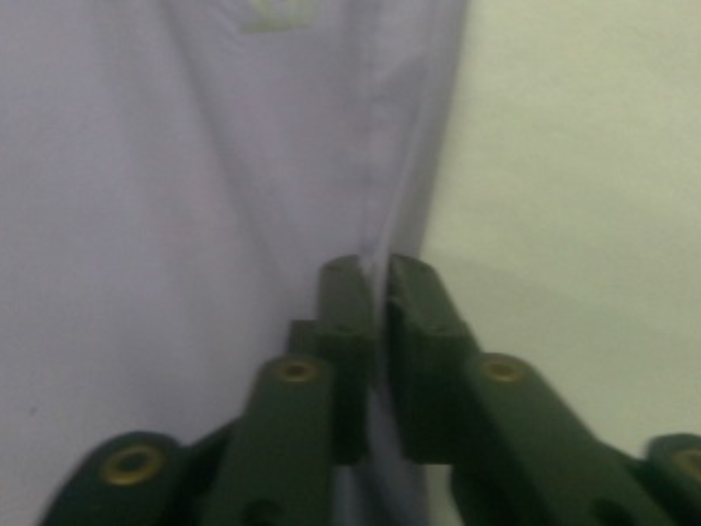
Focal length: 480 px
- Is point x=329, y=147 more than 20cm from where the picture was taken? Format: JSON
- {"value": false}
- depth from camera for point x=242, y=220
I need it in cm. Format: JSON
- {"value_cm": 12.5}
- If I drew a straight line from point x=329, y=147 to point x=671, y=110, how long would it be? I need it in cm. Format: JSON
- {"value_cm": 9.3}
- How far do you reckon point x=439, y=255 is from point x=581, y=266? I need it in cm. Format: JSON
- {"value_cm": 4.2}
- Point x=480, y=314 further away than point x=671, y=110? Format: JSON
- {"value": false}
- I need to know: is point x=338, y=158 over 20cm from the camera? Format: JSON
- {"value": false}
